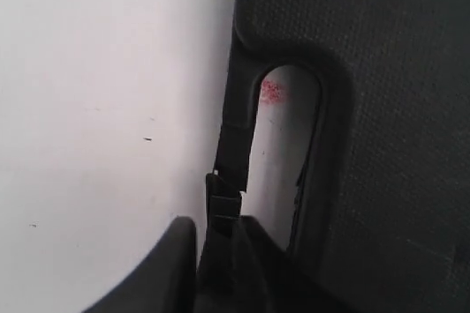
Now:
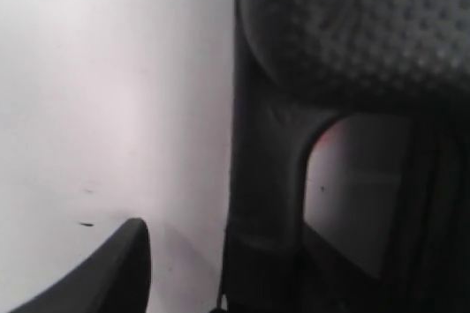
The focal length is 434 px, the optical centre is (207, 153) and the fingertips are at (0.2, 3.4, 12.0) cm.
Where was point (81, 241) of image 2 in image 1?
[143, 150]
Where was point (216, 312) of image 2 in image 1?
[211, 175]
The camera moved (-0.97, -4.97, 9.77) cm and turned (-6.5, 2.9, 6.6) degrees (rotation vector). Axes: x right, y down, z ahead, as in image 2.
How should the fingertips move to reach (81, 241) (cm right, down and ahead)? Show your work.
Same point in image 1: (143, 150)
Lens distortion: small
Without the rotation = (143, 150) rotated by (6.5, -2.9, -6.6) degrees = (117, 109)
Shift in y = 109 − 241 = -132 px
Pixels from centre = 109 − 153 = -44 px
Depth = (focal length × move down − pixels from centre × move ahead) / shift = (434 × (-4.97) − (-44) × 9.77) / (-132) = (-2156.98 − (-429.88)) / (-132) = -1727.1 / (-132) = 13.1 cm
Right of the camera = (x − centre x) × depth / focal length = (81 − 207) × 13.1 / 434 = -3.8 cm
Down from the camera = (y − centre y) × depth / focal length = (241 − 153) × 13.1 / 434 = 2.7 cm
Offset = (right, down, depth) − fingertips = (-3.8, 2.7, 13.1) − (0.2, 3.4, 12.0) = (-4.0, -0.7, 1.1) cm
Between the fingers? maybe
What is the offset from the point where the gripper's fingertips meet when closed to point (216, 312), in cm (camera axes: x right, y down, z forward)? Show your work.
Same point in image 1: (211, 175)
Lens distortion: small
Without the rotation = (211, 175) rotated by (6.5, -2.9, -6.6) degrees = (189, 126)
Shift in y = 126 − 312 = -186 px
Pixels from centre = 126 − 153 = -27 px
Depth = (focal length × move down − pixels from centre × move ahead) / shift = (434 × (-4.97) − (-27) × 9.77) / (-186) = (-2156.98 − (-263.79)) / (-186) = -1893.19 / (-186) = 10.2 cm
Right of the camera = (x − centre x) × depth / focal length = (216 − 207) × 10.2 / 434 = 0.2 cm
Down from the camera = (y − centre y) × depth / focal length = (312 − 153) × 10.2 / 434 = 3.7 cm
Offset = (right, down, depth) − fingertips = (0.2, 3.7, 10.2) − (0.2, 3.4, 12.0) = (0.0, 0.3, -1.8) cm
Between the fingers? yes
